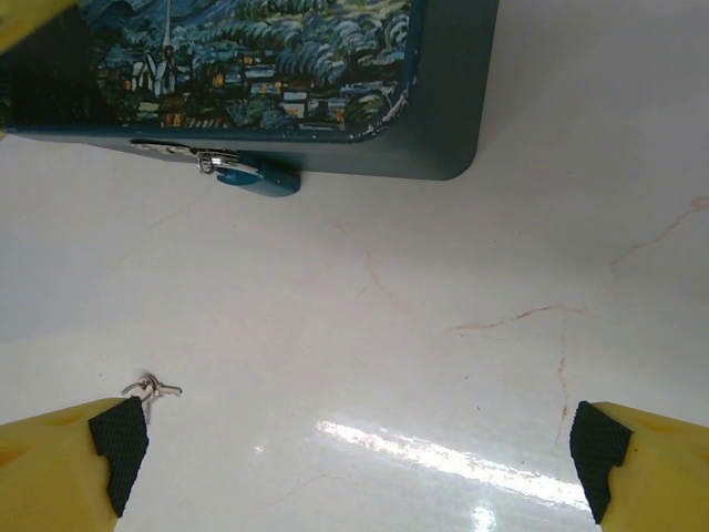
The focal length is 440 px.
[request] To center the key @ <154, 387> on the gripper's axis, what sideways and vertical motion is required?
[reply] left 11.0 cm, down 9.2 cm
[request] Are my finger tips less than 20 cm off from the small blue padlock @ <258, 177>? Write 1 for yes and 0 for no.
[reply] 1
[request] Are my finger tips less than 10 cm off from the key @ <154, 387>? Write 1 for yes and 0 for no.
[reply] 0
